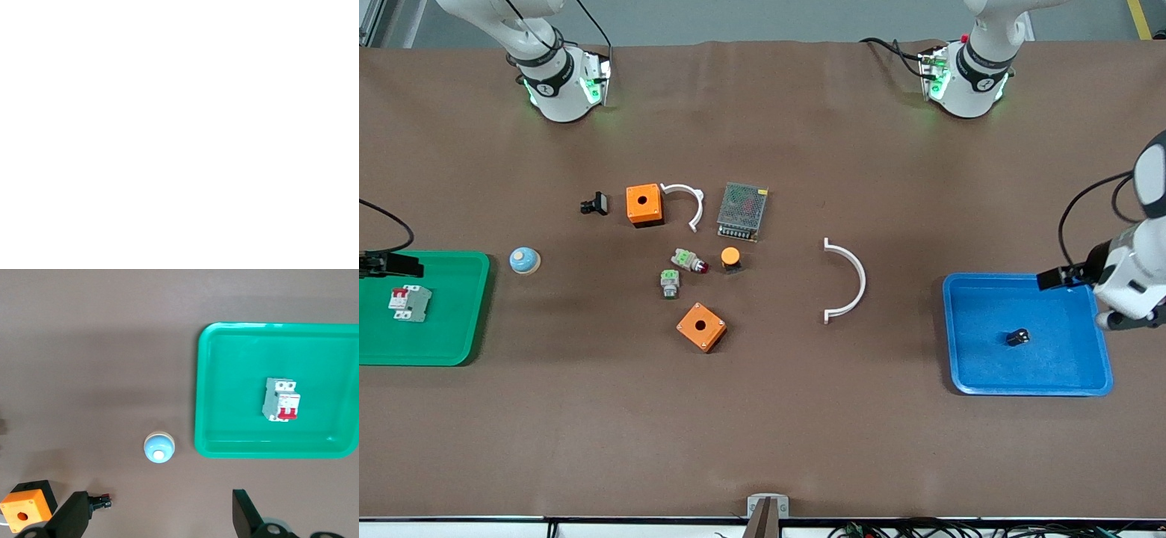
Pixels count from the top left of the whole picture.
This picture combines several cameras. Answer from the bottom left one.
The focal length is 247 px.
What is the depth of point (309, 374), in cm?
46.9
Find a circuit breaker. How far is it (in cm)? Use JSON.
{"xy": [281, 400], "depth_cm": 41.9}
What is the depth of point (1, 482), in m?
0.545
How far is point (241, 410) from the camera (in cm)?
49.4
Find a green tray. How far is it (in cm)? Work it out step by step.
Pixel: (226, 436)
Endpoints: (286, 458), (286, 323)
Size in pixels = 458 − 323 = 135 px
True size ≈ 26.4 cm
Depth = focal length × true size / size in pixels = 247 × 26.4 / 135 = 48.3 cm
